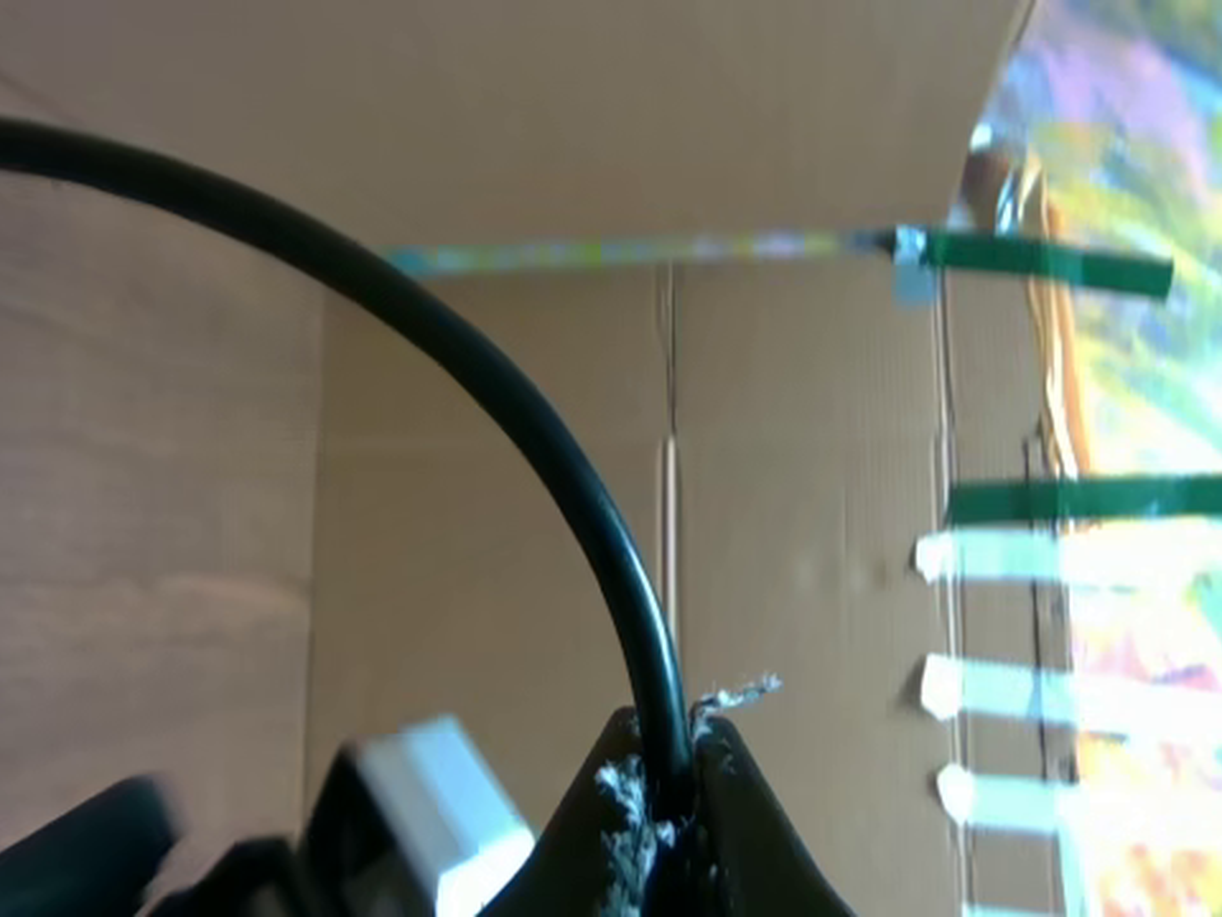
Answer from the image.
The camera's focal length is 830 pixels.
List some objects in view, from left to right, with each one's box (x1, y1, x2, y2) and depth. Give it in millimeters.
- cardboard box: [308, 257, 1059, 914], 930 mm
- white tape strip: [914, 530, 1184, 588], 870 mm
- green tape strip: [922, 229, 1174, 298], 928 mm

